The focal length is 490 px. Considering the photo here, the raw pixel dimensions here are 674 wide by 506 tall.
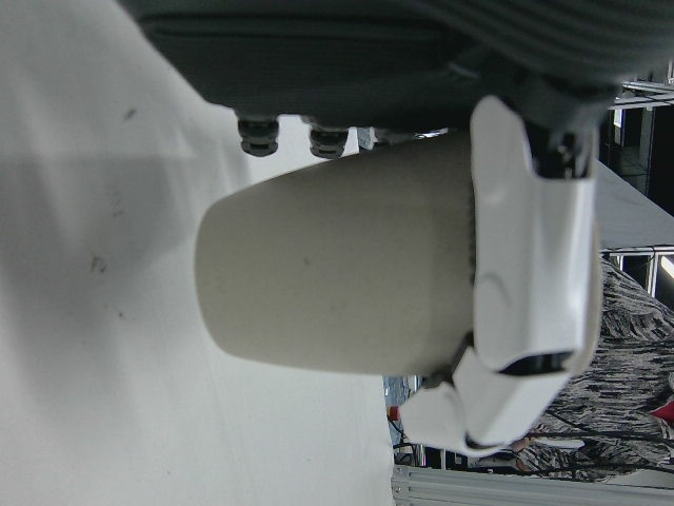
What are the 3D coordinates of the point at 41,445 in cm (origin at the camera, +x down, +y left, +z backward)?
(6.2, 9.5, -15.6)

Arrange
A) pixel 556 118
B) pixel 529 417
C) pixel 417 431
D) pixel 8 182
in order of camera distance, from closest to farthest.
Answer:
pixel 556 118
pixel 529 417
pixel 417 431
pixel 8 182

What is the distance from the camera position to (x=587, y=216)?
0.250 feet

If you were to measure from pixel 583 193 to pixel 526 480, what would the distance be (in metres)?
0.76

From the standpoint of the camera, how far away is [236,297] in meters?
0.12

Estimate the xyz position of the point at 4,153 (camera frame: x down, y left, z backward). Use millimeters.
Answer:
(-30, 101, -147)

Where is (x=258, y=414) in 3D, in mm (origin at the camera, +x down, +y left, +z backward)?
(104, 51, -308)

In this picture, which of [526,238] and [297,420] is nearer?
[526,238]

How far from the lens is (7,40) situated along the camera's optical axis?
14.9cm

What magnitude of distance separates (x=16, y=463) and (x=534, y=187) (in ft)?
0.54

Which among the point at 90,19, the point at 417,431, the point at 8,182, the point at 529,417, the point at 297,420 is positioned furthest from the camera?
the point at 297,420

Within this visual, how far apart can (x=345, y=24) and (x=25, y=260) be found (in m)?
0.13

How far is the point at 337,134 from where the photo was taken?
160 mm

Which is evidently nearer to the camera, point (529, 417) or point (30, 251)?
point (529, 417)

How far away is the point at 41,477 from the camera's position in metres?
0.15

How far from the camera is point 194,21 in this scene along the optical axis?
0.08 m

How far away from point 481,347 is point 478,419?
0.056ft

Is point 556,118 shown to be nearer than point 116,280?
Yes

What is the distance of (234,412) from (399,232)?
21.3cm

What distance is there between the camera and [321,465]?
423 mm

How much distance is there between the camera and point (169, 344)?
0.726 feet

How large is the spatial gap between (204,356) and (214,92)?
0.616 ft

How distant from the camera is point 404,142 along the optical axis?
11.4 cm
